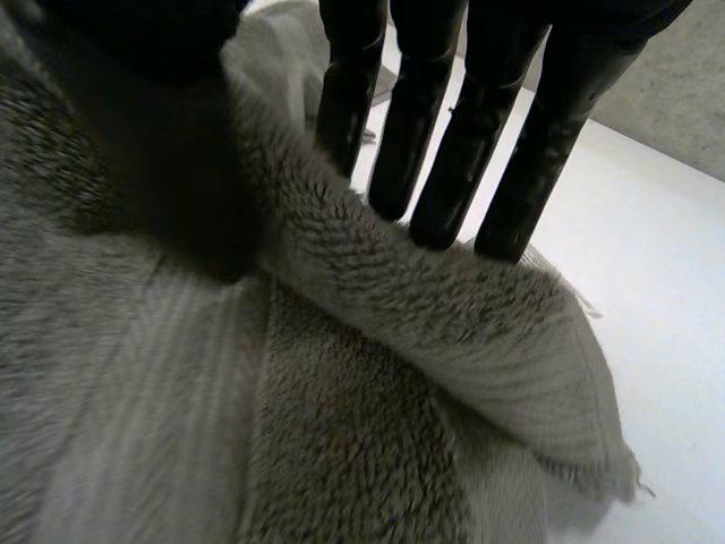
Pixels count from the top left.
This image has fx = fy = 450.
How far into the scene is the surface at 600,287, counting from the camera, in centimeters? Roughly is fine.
Around 32 centimeters.
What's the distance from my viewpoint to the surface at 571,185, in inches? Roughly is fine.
It's about 18 inches away.
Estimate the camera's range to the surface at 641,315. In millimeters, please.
Maybe 307 millimeters.
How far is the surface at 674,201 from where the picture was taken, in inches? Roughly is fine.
About 18 inches from the camera.
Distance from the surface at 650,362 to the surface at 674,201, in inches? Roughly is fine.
Close to 11 inches.
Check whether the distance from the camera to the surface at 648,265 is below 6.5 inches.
Nope.
